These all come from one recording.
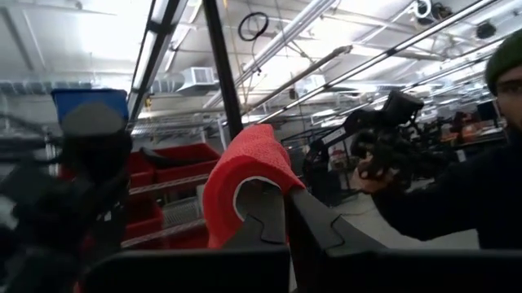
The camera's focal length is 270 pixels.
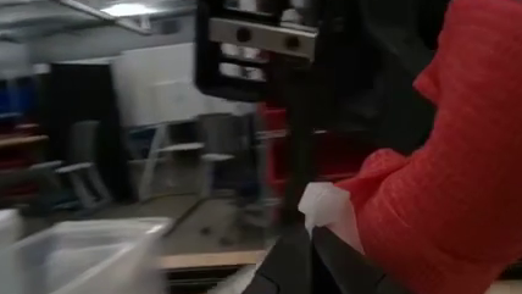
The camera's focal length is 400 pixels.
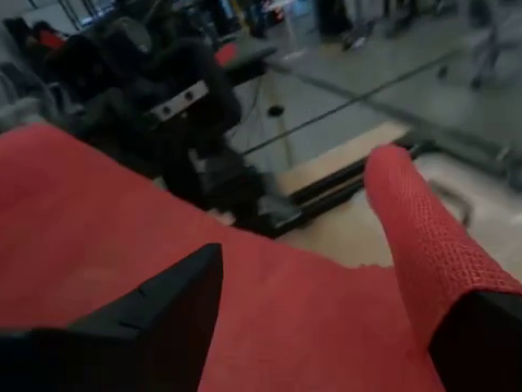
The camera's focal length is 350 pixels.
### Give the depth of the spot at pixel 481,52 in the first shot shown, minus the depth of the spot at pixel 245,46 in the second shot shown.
4.25 m

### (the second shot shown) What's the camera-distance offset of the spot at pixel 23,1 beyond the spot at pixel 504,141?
4.97 m

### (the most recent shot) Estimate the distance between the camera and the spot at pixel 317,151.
2.51 m

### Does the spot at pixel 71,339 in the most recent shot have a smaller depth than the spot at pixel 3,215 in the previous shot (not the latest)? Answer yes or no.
yes

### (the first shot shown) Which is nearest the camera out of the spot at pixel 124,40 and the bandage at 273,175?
the bandage at 273,175

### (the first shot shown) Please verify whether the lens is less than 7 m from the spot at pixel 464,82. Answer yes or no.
yes

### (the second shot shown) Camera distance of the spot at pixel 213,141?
3.50 m

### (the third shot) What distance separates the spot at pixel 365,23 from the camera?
4.36 m

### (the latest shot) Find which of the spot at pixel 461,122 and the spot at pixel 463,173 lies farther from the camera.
the spot at pixel 461,122

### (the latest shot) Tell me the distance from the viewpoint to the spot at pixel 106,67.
0.27 m

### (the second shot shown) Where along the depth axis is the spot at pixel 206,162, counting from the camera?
3.26 m

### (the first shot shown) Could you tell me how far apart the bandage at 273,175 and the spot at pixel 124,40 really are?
3.55 m

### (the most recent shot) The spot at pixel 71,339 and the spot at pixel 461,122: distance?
2.55 m

